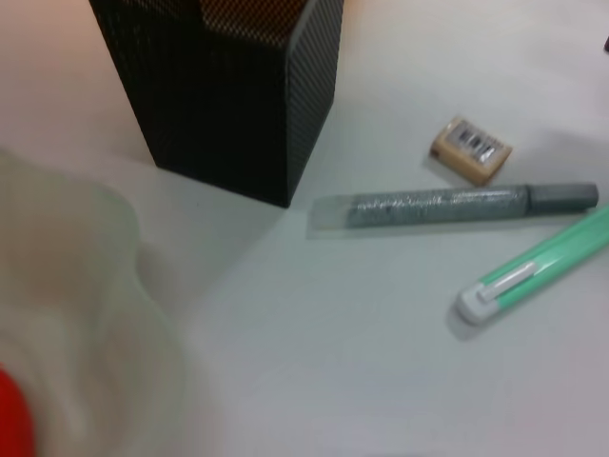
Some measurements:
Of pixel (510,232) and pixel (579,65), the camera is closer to pixel (510,232).
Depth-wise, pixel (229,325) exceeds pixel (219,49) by 63 mm.
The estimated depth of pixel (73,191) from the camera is 226 mm.
